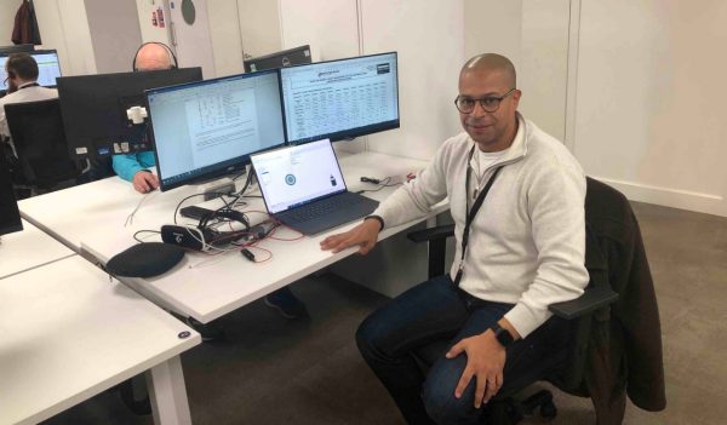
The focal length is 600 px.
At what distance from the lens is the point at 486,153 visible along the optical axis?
5.65 feet

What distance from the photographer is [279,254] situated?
176 cm

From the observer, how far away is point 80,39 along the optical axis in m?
5.73

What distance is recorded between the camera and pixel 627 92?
3793 millimetres

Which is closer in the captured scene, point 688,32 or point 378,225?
point 378,225

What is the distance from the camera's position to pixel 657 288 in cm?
290

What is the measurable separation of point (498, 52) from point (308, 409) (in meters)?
1.49

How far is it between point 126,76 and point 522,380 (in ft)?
6.07

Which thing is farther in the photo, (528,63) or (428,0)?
(528,63)

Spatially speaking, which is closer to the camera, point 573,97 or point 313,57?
point 313,57

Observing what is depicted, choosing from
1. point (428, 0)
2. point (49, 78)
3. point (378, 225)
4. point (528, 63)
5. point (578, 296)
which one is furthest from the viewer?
point (49, 78)

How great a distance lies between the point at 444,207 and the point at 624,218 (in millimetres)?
711

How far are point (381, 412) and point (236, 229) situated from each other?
32.8 inches

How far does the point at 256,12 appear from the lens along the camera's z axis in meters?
5.25

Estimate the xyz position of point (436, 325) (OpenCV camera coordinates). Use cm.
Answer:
(22, 33, 178)

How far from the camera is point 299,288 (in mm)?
3111

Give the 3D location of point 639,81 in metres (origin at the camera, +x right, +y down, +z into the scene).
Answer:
(1.72, -0.81, 3.73)

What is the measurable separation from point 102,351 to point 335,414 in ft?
3.37

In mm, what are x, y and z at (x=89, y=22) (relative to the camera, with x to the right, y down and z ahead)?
(-2533, -1756, 5523)

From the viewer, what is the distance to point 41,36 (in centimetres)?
645

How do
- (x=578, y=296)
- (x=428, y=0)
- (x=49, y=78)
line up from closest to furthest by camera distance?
(x=578, y=296) → (x=428, y=0) → (x=49, y=78)

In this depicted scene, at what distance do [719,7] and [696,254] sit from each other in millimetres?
1389

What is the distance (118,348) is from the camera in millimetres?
1342
